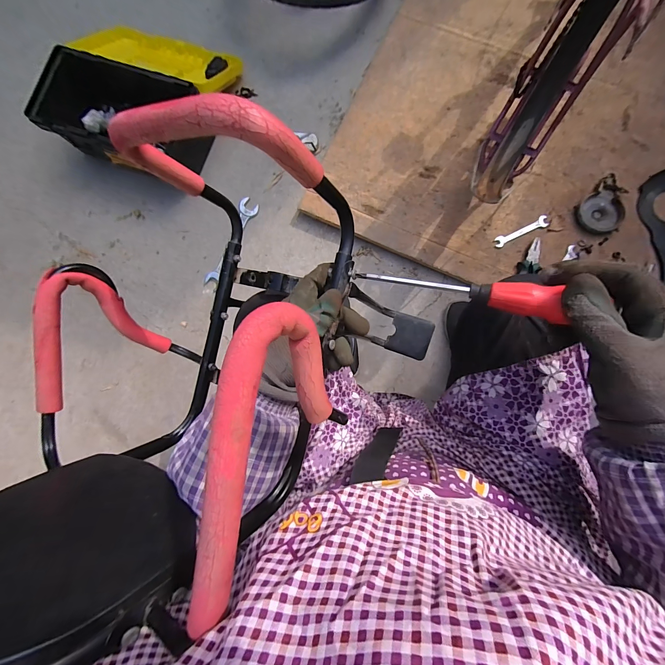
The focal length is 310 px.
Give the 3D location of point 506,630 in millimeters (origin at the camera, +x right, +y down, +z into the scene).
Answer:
(70, 120, 124)

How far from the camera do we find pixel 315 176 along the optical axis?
260 millimetres

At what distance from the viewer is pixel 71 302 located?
89.8 centimetres

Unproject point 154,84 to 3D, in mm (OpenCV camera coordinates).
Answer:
(-488, -680, 844)

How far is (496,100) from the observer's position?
0.883 metres

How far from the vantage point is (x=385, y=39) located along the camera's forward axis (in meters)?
0.926

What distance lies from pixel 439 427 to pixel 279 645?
360 millimetres

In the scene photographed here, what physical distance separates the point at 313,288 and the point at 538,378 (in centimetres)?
27.7

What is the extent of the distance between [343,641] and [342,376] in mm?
312

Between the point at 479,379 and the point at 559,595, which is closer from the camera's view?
the point at 559,595

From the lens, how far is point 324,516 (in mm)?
216

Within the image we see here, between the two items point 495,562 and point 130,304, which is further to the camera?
point 130,304

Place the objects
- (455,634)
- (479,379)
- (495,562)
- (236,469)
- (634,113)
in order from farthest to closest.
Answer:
(634,113), (479,379), (495,562), (236,469), (455,634)

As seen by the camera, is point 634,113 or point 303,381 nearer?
point 303,381

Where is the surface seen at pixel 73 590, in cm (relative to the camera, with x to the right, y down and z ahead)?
(-17.8, 17.7, 21.1)

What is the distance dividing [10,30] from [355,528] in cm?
189.0

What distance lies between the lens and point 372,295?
85.4 cm

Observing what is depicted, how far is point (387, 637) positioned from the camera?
129 millimetres

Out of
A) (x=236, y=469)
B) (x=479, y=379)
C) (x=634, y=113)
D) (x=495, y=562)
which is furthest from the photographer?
(x=634, y=113)

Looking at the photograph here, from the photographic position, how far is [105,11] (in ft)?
3.515

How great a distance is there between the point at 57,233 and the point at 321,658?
1296 mm

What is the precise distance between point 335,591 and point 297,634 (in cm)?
2.4

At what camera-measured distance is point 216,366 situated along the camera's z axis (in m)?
0.447
